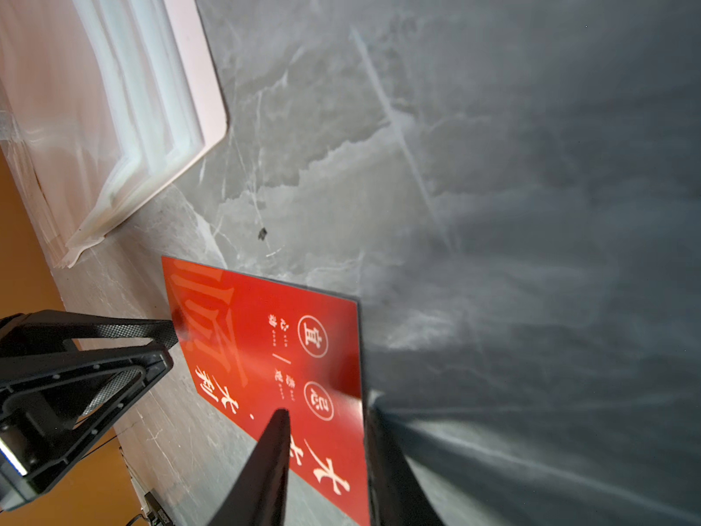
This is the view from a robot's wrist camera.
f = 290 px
Q: What's the range from the camera to the point at (168, 418)?
(A) 53.6 centimeters
(B) 27.4 centimeters
(C) 14.0 centimeters
A: B
Q: Of the point at (451, 151) and the point at (44, 282), which lies nearer to the camera?
(A) the point at (451, 151)
(B) the point at (44, 282)
A: A
Q: Can you tell how far the point at (205, 247) is from the camera?
(A) 20.1 centimeters
(B) 9.3 centimeters
(C) 13.7 centimeters
(D) 29.6 centimeters
A: C
Q: When you look at this picture and think about how far things are from the camera, which would you say is nearer, the point at (257, 293) or the point at (440, 443)?
(A) the point at (257, 293)
(B) the point at (440, 443)
A: B
Q: How far does the point at (44, 282) sit from the point at (205, 247)?
(A) 319.0 centimeters
(B) 154.1 centimeters
(C) 74.5 centimeters
A: C
Q: Quick sanity check: the point at (320, 24) more than 9 centimeters out from the camera?
(A) No
(B) Yes
A: A
